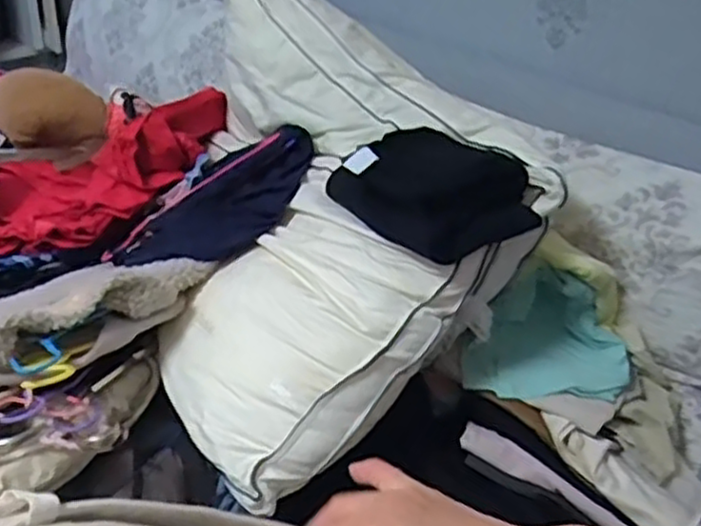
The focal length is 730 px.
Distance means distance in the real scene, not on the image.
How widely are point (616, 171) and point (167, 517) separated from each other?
0.87m

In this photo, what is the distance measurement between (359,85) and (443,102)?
121 millimetres

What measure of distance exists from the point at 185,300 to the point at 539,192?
1.506 ft

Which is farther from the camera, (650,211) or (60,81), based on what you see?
(60,81)

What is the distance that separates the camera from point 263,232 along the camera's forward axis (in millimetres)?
964

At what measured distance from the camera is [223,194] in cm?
106.4

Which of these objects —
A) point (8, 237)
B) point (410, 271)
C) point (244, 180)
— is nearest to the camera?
point (410, 271)

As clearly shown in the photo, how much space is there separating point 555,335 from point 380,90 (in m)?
0.42

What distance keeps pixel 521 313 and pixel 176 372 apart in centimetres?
47.1

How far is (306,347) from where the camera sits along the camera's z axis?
0.81 metres

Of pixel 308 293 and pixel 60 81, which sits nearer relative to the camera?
pixel 308 293

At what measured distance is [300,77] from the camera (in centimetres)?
105.2

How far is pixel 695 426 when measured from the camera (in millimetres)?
950

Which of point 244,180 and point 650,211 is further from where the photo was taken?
point 244,180

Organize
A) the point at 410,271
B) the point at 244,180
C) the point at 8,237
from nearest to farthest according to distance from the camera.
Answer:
the point at 410,271 < the point at 244,180 < the point at 8,237

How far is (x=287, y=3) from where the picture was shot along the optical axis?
107.2 cm

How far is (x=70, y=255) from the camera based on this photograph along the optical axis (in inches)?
45.67

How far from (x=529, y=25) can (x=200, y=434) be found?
856 millimetres

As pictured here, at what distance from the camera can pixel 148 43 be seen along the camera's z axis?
1670mm

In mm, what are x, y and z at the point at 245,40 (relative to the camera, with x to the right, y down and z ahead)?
(-152, -322, 1061)

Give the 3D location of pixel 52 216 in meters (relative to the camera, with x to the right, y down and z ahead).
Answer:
(-0.494, -0.077, 1.217)

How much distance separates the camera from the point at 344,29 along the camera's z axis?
109.0 centimetres

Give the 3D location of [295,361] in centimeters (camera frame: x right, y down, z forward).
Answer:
(-6.0, 10.8, 80.1)
